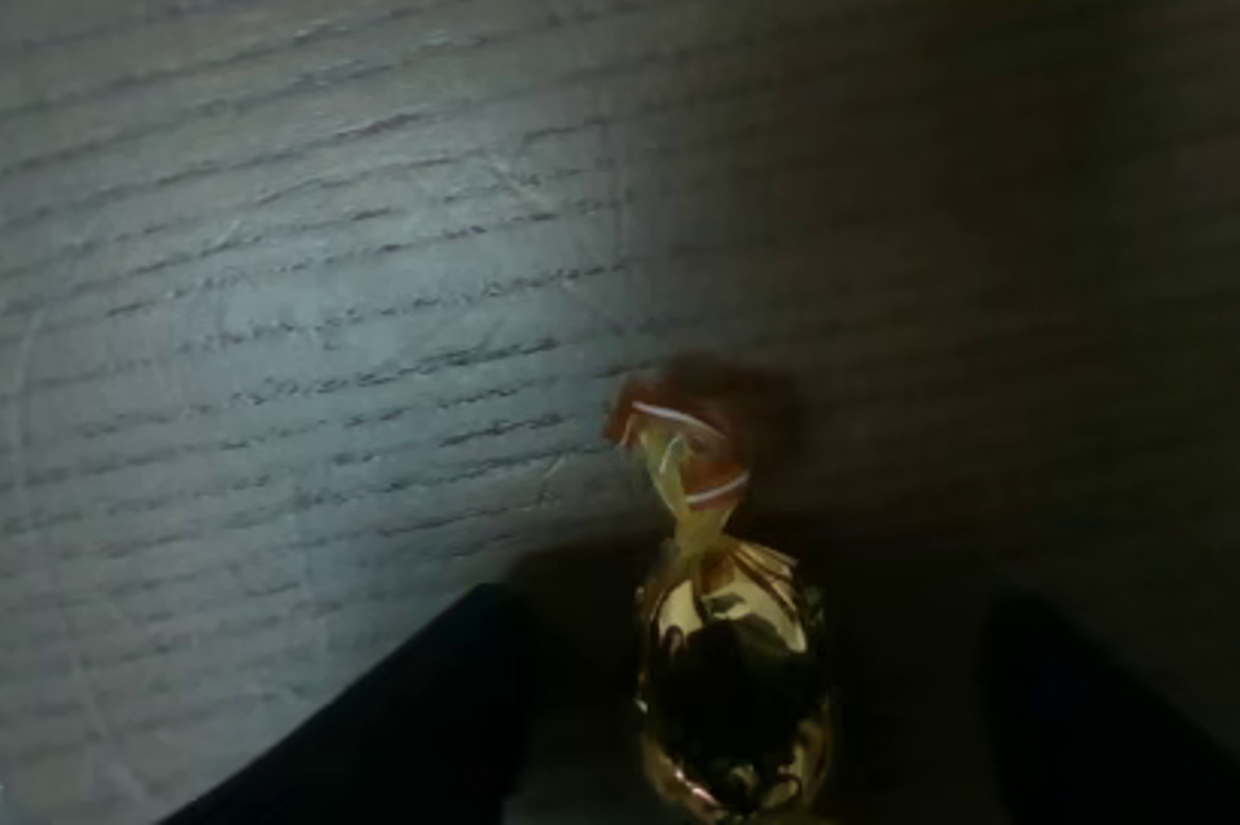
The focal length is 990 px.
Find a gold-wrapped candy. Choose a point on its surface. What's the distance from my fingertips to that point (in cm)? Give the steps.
Where the fingertips would meet: pixel (775, 595), depth ≈ 9.9 cm
Gold-wrapped candy: pixel (733, 684), depth ≈ 8.7 cm
Ahead = object depth − fingertip depth = 8.7 − 9.9 = -1.2 cm
Right of the fingertips ≈ -0.4 cm
Down from the fingertips ≈ 0.4 cm
Total distance = √(ahead² + right² + down²) = √((-1.2)² + (-0.4)² + 0.4²) = 1.3 cm
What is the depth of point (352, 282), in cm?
9.6
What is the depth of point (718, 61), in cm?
9.7
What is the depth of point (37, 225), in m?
0.093
